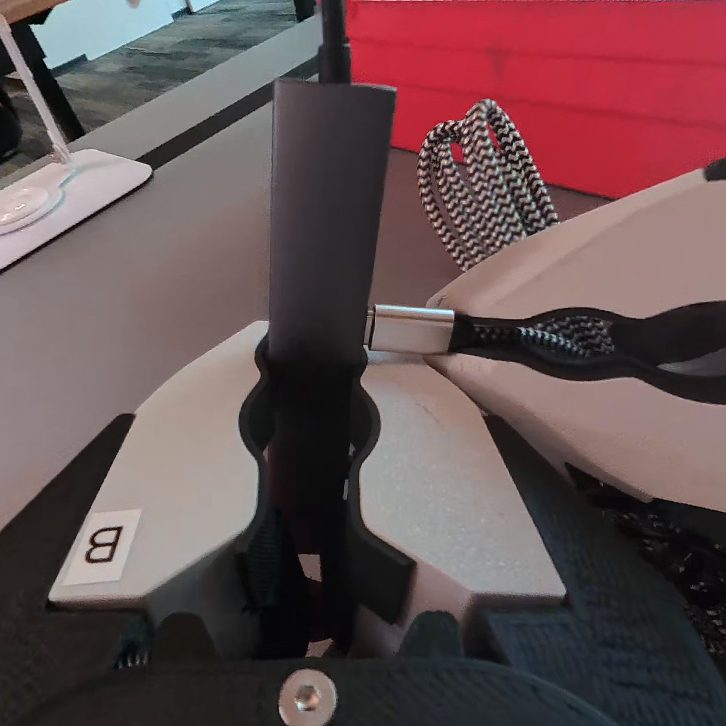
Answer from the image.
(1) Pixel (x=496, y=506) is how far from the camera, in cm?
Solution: around 7.8 cm
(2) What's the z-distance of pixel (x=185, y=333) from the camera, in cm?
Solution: around 28.0 cm
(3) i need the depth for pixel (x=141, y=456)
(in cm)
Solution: around 8.0 cm
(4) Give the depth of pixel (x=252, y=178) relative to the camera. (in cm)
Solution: around 40.5 cm
